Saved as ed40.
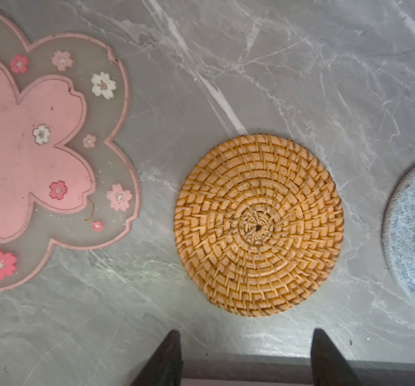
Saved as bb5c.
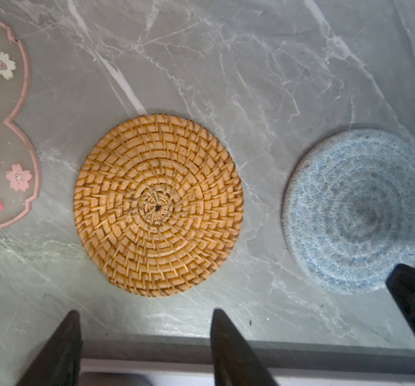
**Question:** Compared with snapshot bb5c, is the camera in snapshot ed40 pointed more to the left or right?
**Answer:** left

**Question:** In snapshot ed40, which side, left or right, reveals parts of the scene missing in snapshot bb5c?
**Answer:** left

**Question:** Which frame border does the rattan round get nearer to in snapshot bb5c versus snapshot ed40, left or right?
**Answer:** left

